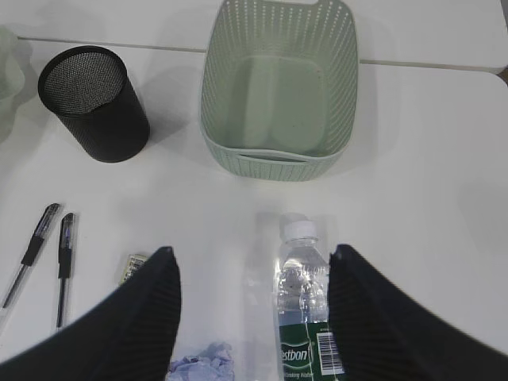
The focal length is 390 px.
fingertip-to-bottle located at <309, 352> lateral offset	4.9 cm right
fingertip-to-pen holder located at <85, 86> lateral offset	17.7 cm left
fingertip-to-basket located at <281, 77> lateral offset	4.5 cm right
camera depth of the bottle located at <309, 352>	32.2 cm
fingertip approach offset of the basket located at <281, 77>	40.6 cm
